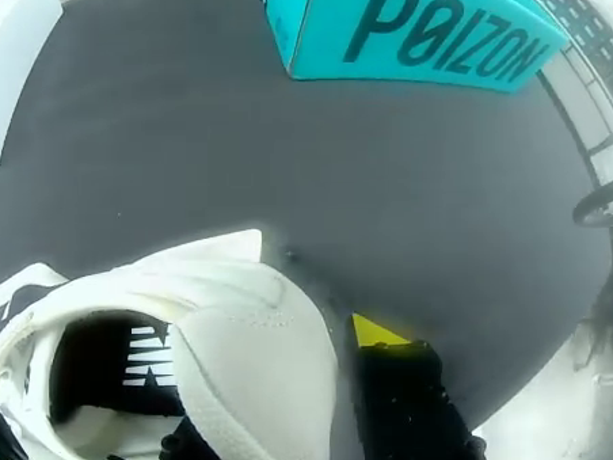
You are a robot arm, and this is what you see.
the teal box at [406, 19] observed depth - 19.8 cm.
the point at [513, 49]–the teal box at [406, 19] distance - 18.5 cm.
depth to the point at [514, 247] - 26.5 cm.
distance from camera to the point at [464, 190] - 26.8 cm.
